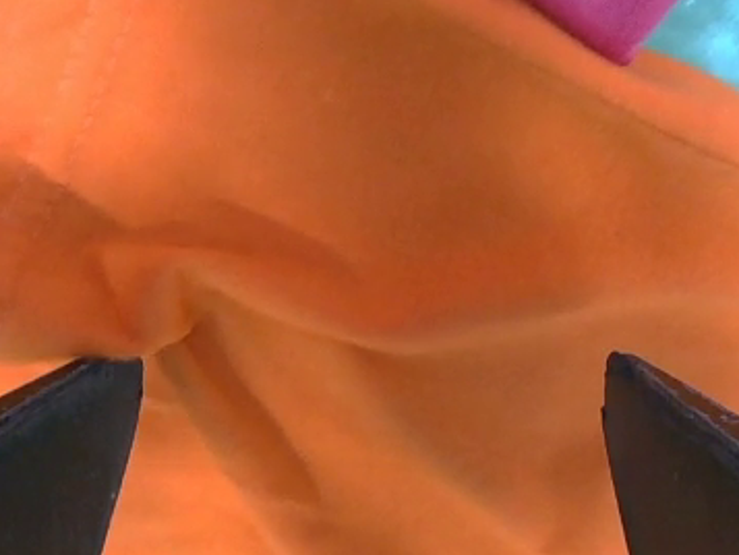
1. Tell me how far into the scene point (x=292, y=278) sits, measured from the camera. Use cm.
about 15.6 centimetres
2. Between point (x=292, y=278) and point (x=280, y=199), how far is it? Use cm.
about 1.5 centimetres
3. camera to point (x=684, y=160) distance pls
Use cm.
about 15.0 centimetres
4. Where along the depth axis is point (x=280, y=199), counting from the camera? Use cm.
about 15.3 centimetres
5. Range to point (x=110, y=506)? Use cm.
about 13.9 centimetres
